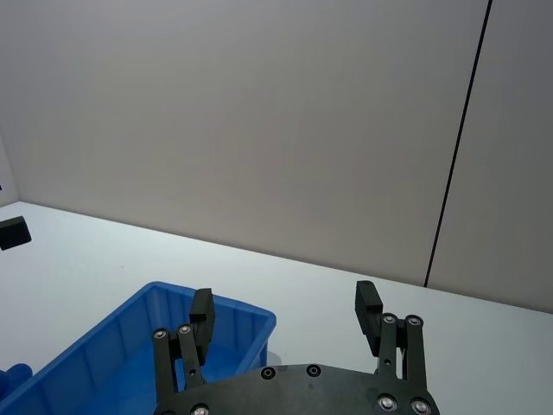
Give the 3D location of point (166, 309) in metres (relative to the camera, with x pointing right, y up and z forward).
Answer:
(-0.141, -0.132, 0.441)

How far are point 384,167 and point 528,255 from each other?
24.1 cm

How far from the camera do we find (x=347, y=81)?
499 mm

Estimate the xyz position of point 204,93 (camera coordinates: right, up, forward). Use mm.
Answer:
(-122, 198, 588)

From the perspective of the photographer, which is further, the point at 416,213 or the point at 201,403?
the point at 416,213

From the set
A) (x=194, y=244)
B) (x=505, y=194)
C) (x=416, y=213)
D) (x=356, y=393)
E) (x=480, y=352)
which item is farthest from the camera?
(x=194, y=244)

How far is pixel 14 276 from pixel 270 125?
50.3cm

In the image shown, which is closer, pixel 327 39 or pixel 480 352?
pixel 480 352

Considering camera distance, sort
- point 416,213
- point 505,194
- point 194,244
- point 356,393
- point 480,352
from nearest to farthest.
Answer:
point 356,393, point 480,352, point 505,194, point 416,213, point 194,244

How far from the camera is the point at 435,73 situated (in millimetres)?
455

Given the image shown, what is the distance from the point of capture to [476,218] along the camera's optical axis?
0.50 metres

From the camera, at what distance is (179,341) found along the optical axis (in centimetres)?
13.6

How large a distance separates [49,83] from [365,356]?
2.574 feet

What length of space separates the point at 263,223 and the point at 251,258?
0.07 m

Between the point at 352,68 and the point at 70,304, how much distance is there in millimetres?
546

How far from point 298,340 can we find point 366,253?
209 mm

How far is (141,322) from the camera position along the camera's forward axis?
0.42 metres

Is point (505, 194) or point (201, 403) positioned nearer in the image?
point (201, 403)

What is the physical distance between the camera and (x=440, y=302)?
525 mm

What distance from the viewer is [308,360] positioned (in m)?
0.42

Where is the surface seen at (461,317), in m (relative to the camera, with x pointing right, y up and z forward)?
(0.273, -0.160, 0.493)

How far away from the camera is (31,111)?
750 millimetres

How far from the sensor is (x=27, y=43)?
684mm
